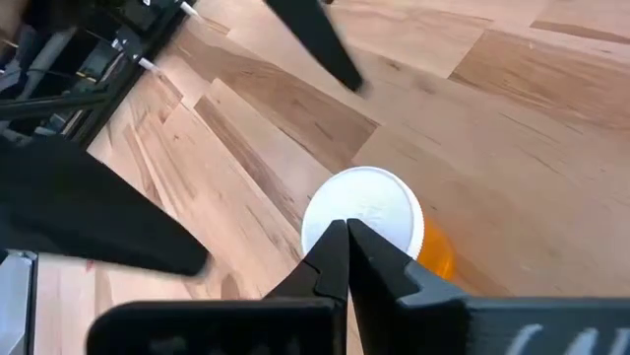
[request] Compute the depth of pixel (522, 324) in camera coordinates. Measure in mm. Return JSON.
[reply] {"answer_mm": 35}
[request] Pixel (590, 316) closer than 70 mm to the lens? Return JSON.
[reply] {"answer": true}
[request] Tell me if pixel (559, 327) is farther away than pixel (366, 238). Return JSON.
[reply] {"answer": false}
[request] What's the depth of pixel (557, 328) in this frame (mm)? Return JSON.
[reply] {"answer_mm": 35}
[request] What distance separates pixel (415, 277) from the camera (mm)? Return JSON.
[reply] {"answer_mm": 66}
